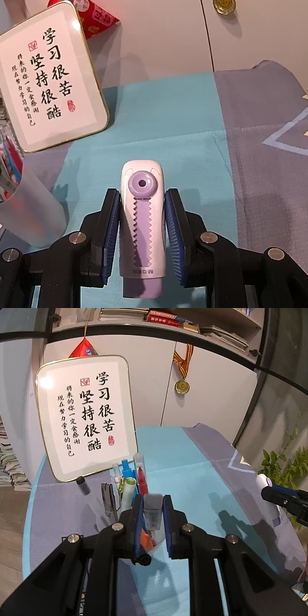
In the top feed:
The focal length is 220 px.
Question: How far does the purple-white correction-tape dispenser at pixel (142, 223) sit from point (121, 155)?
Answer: 220 millimetres

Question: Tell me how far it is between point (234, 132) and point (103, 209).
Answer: 244 millimetres

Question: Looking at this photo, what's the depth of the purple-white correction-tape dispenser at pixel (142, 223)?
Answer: 109 millimetres

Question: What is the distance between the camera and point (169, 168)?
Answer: 284 millimetres

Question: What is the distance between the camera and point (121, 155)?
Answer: 322 millimetres

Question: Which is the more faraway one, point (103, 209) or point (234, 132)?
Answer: point (234, 132)

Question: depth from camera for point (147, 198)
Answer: 115 millimetres

